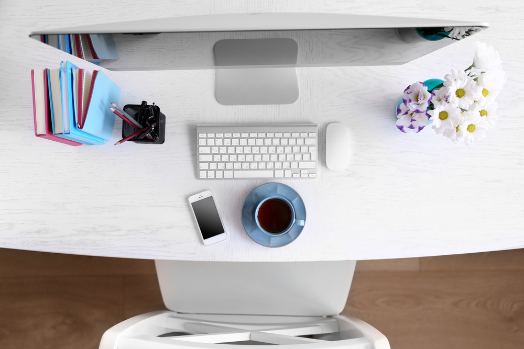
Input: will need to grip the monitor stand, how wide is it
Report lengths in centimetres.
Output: 17.7
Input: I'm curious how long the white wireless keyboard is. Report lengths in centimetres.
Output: 26.6
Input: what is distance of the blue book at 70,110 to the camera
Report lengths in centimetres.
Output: 71.3
